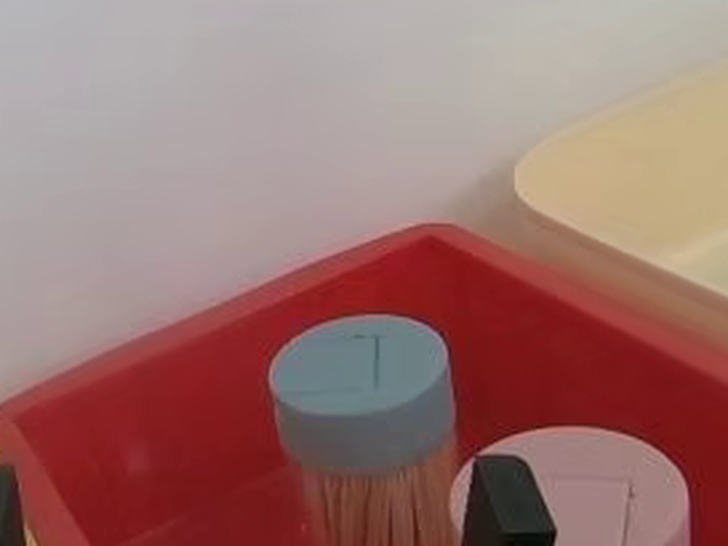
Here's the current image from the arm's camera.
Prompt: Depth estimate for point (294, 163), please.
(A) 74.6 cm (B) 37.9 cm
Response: B

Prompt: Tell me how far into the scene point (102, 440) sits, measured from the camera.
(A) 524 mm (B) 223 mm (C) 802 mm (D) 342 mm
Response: D

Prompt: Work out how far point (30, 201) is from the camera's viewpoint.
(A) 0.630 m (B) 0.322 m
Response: B

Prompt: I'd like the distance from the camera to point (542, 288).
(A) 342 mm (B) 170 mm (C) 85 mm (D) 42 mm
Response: A

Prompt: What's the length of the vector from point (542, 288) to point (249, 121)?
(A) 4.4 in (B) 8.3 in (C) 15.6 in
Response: A

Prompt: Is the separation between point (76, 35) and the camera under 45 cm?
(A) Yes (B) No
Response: A

